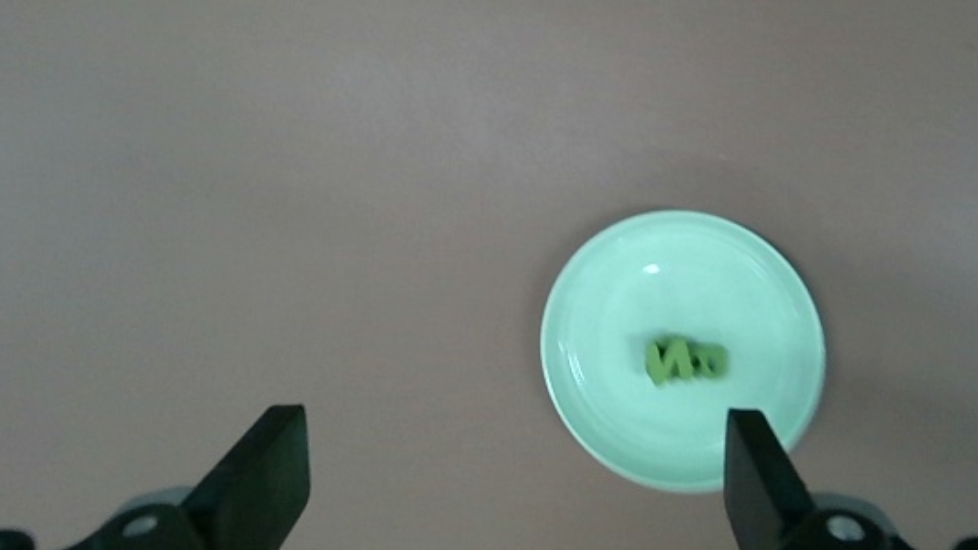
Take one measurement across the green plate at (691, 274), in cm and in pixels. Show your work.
True size ≈ 20.0 cm
Edges: (561, 417), (799, 280)
Size in the image = √((799 - 561)² + (417 - 280)²) = 275 px
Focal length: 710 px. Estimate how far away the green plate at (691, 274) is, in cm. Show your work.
Depth = focal length · true size / size in the image = 710 · 20.0 / 275 = 51.6 cm
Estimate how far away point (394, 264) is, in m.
0.578
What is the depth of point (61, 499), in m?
0.630
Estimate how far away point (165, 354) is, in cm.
61.4
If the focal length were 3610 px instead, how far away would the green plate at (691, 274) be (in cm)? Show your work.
Depth = focal length · true size / size in the image = 3610 · 20.0 / 275 = 262.5 cm
